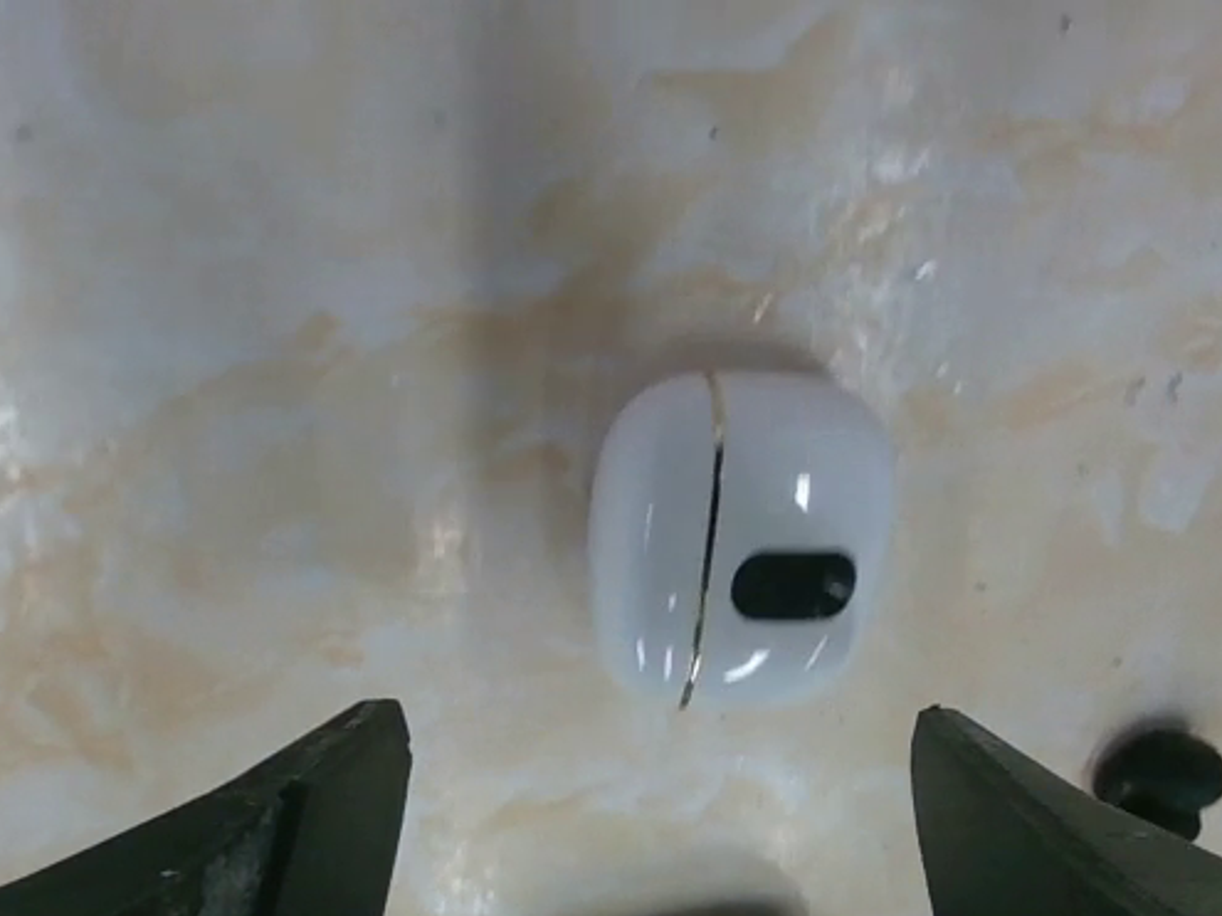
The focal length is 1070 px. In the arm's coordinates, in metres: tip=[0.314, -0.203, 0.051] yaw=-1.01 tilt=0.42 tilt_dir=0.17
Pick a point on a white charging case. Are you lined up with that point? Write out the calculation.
White charging case: pixel (744, 470)
Where the gripper would land: (634, 682)
Offset right in the image ≈ 0.015 m
Offset up in the image ≈ 0.034 m
Image right, in the arm's axes = (cos(yaw), sin(yaw)) = (cos(-1.01), sin(-1.01)) = (0.532, -0.847)
Image up, in the arm's axes = (-sin(yaw), cos(yaw)) = (0.847, 0.532)
Move = offset right × image right + offset up × image up = 0.015 × (0.532, -0.847) + 0.034 × (0.847, 0.532) = (0.037, 0.005) m
Goal = tip + move = (0.314, -0.203) + (0.037, 0.005) = (0.351, -0.198) m
Length of the move = √(0.037² + 0.005²) = 0.037 m
Lined up (within 0.02 m)? 0.037 ≥ 0.02, so no
